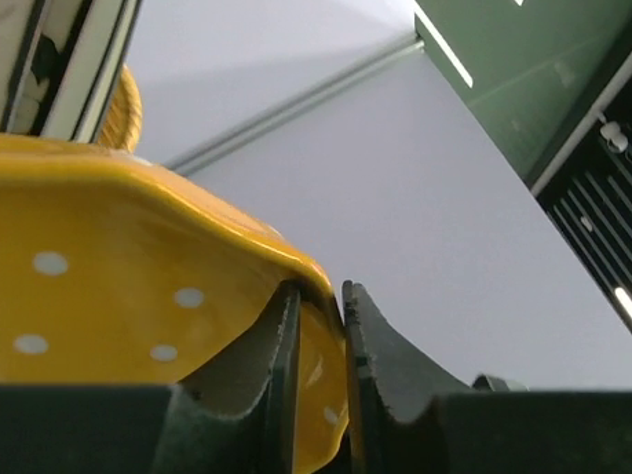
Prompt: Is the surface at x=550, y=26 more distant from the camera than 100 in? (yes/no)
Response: No.

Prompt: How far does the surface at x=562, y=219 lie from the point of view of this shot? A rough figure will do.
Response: 128 in.

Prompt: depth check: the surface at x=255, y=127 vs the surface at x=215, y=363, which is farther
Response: The surface at x=255, y=127.

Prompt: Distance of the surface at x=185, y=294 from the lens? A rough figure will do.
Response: 6 in.

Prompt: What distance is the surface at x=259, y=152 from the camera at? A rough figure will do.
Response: 38 in.

